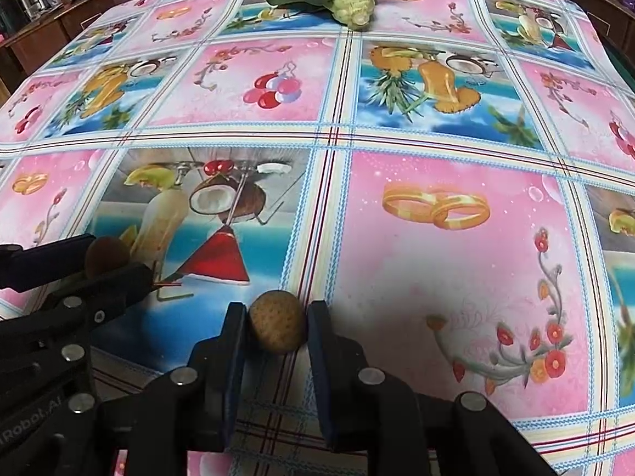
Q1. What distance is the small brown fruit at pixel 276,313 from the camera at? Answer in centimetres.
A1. 11.2 centimetres

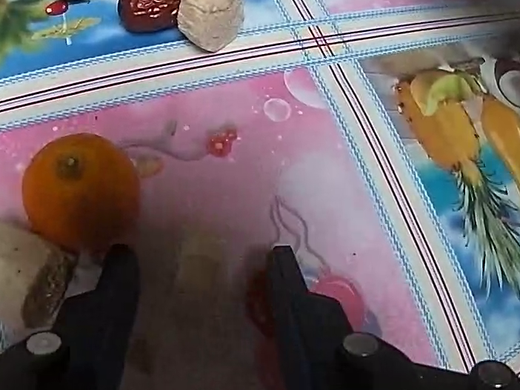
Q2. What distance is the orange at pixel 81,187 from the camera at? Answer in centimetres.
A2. 11.0 centimetres

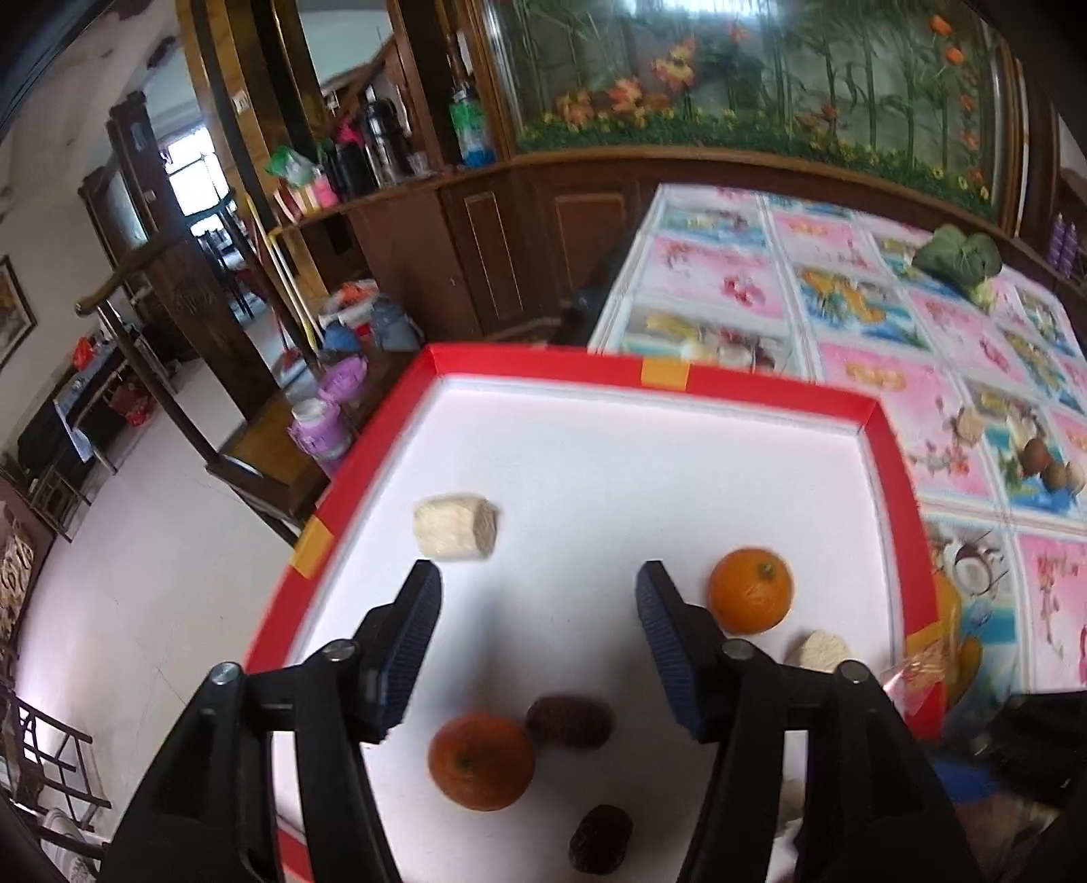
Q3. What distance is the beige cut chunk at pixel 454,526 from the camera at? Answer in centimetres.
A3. 15.9 centimetres

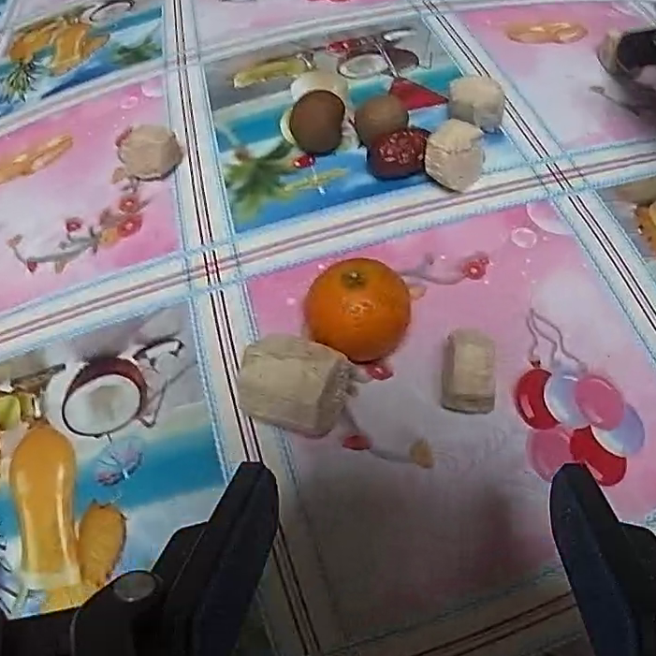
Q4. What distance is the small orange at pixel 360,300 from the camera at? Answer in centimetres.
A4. 16.7 centimetres

